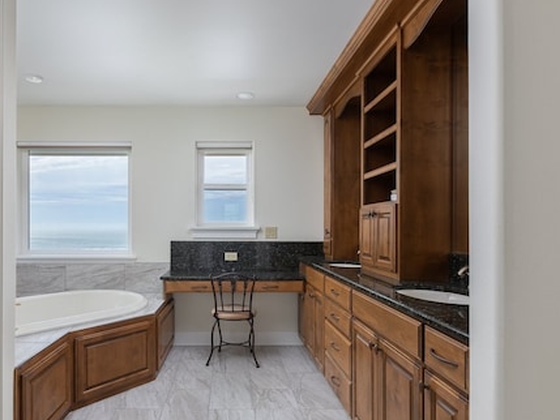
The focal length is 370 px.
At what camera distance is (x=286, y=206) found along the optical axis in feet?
13.0

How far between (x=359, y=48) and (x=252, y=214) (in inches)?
74.8

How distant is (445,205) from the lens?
7.50 feet

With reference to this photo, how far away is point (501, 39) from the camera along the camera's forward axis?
0.92 meters

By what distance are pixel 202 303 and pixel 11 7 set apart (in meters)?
2.87

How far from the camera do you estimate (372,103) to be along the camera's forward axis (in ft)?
8.98

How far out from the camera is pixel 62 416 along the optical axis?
2.06 meters

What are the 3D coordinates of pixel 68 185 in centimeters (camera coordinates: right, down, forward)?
(-223, -25, 367)

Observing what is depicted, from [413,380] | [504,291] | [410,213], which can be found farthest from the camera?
[410,213]

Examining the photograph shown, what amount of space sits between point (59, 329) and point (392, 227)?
7.14 feet

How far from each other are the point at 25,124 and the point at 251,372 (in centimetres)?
328

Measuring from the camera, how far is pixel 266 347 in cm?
375

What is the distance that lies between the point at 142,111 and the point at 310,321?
104 inches

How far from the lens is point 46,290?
3380mm

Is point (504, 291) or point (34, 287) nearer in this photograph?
point (504, 291)

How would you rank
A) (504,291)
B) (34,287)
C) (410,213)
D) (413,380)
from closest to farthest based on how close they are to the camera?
1. (504,291)
2. (413,380)
3. (410,213)
4. (34,287)

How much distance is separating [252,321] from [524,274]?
9.70 ft

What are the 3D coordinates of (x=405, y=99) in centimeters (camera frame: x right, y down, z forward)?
(69, -62, 228)

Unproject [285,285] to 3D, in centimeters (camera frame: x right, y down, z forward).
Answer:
(3, 70, 344)

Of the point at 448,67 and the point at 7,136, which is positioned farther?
the point at 448,67

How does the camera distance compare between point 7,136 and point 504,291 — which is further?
point 7,136

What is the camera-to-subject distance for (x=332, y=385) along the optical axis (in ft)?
8.71

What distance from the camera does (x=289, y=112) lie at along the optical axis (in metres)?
4.01
